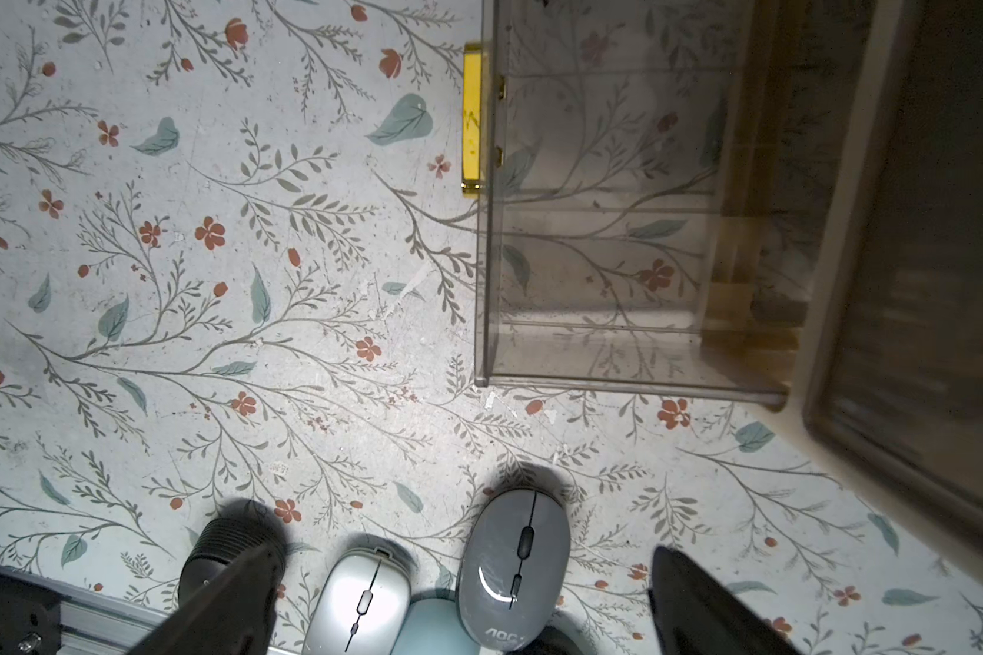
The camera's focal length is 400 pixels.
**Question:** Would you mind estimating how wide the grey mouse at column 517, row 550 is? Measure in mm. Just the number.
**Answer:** 61

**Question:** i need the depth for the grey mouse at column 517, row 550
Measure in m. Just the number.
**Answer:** 0.228

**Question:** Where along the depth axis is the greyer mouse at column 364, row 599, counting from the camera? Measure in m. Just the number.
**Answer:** 0.253

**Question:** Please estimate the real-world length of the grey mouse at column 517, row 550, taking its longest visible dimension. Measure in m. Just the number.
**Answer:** 0.098

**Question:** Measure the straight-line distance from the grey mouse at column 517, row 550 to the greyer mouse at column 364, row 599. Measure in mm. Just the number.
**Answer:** 106

